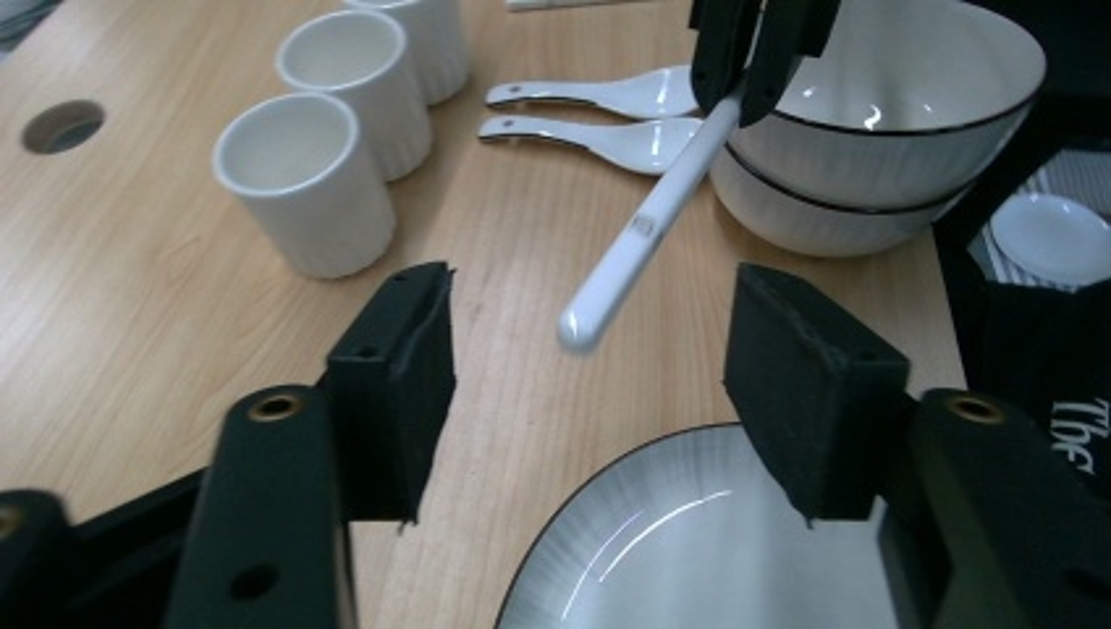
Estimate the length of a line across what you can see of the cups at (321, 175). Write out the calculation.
Physical span ≈ 5.7 cm
Endpoints: (263, 225), (366, 139)
Span in pixels = sqrt((366 - 263)^2 + (225 - 139)^2) = 134 px
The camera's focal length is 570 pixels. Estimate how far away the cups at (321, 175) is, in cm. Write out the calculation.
Depth = focal length * physical span / span in pixels = 570 * 5.7 / 134 = 24.2 cm
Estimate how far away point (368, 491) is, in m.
0.08
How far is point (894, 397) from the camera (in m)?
0.07
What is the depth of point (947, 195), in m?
0.21
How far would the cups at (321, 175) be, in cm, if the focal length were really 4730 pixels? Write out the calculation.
Depth = focal length * physical span / span in pixels = 4730 * 5.7 / 134 = 201.2 cm
